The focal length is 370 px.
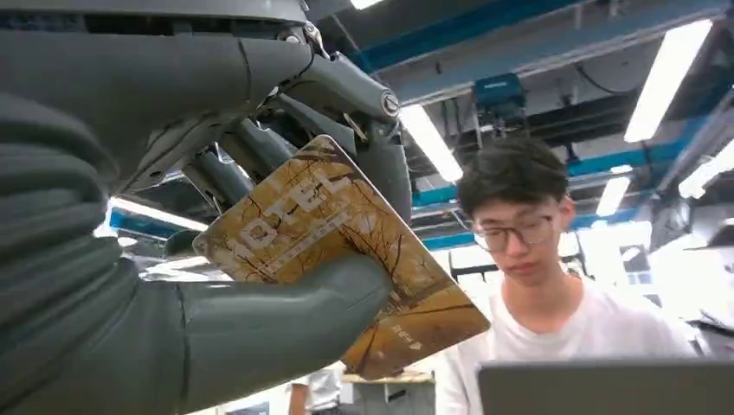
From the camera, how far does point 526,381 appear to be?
18.8 centimetres

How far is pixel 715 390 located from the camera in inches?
6.18

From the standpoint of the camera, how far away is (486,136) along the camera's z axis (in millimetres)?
2136

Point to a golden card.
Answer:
[298,220]
